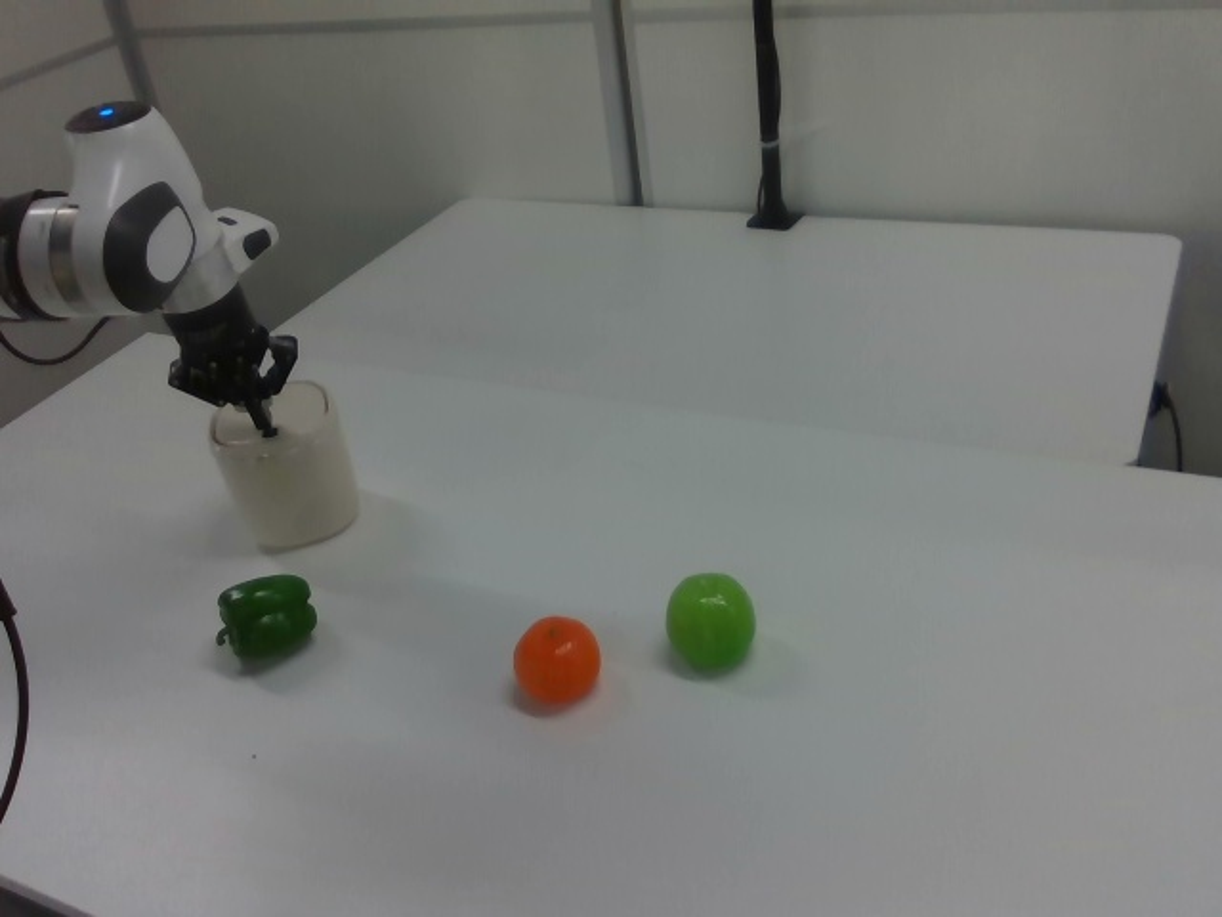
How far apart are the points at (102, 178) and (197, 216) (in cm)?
10.2
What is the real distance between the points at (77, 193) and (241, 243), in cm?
17.0
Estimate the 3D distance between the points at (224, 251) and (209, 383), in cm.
17.5
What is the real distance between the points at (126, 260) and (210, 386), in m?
0.283
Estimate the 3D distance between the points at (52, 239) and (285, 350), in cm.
26.9
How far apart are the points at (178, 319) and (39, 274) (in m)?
0.164
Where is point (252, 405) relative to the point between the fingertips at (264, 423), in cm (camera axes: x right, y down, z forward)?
-0.4, -1.7, -2.7
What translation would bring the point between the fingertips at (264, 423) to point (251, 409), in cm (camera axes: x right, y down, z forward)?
-0.5, -1.3, -2.9
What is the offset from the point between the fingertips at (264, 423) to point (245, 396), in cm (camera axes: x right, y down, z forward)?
-0.7, -2.6, -4.1
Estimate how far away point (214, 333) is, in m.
1.073
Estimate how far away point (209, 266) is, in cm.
102.7
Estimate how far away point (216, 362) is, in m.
1.119
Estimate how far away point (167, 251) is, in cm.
93.4
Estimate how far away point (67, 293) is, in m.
0.911
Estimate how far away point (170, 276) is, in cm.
94.0
